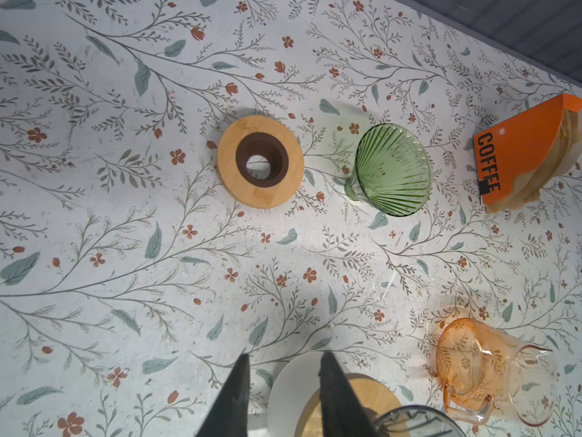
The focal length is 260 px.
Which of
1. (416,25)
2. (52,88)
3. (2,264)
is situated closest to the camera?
(2,264)

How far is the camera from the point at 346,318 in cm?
32.0

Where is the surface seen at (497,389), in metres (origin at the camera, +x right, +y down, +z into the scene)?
(0.223, 0.173, 0.285)

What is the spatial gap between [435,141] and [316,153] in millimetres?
208

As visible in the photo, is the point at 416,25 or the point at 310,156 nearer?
the point at 310,156

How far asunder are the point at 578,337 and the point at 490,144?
340 mm

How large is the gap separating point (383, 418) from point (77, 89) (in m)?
0.381

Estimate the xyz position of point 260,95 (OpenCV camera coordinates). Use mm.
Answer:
(-39, -145, 331)

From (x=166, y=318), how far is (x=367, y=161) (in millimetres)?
280

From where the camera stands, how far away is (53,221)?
0.241 metres

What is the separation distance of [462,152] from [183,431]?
0.514 metres

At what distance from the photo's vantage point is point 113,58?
281mm

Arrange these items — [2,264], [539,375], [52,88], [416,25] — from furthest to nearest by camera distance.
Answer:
[416,25]
[539,375]
[52,88]
[2,264]

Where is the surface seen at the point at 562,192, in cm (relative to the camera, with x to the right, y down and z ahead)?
(50.5, -4.5, 49.6)

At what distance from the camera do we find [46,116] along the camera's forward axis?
0.828ft

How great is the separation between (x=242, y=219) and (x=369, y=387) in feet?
0.637

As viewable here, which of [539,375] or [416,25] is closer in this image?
[539,375]

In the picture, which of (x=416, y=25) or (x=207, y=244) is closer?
(x=207, y=244)

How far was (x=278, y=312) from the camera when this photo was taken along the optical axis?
29.5 centimetres

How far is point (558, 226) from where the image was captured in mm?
476

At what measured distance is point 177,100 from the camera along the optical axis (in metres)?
0.296

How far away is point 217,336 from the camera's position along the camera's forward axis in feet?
0.888

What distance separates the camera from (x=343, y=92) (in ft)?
1.223
